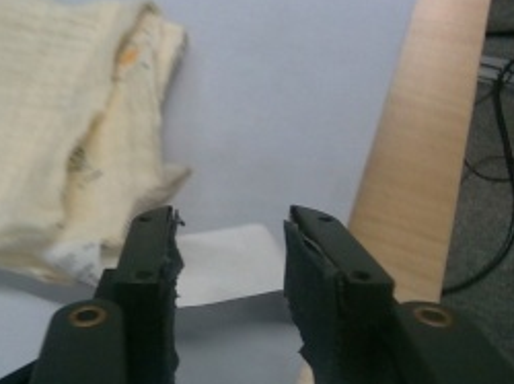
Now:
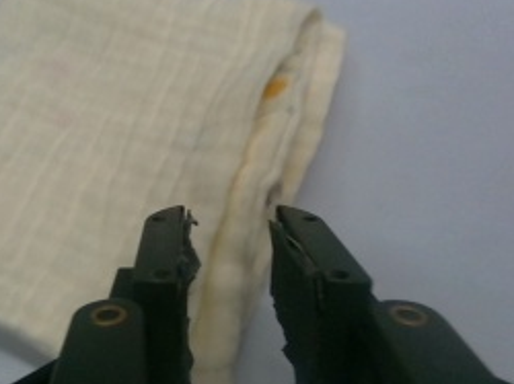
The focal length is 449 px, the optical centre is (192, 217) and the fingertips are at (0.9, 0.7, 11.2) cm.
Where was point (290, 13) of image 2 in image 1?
[132, 3]
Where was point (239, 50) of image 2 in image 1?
[99, 34]
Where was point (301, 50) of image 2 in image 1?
[146, 31]
